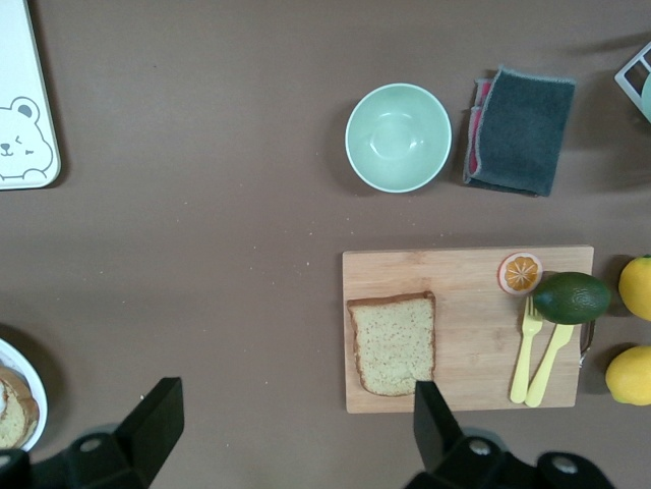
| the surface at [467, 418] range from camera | 58.1 centimetres. |
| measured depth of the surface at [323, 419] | 58.7 centimetres. |
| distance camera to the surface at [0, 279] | 54.5 centimetres. |
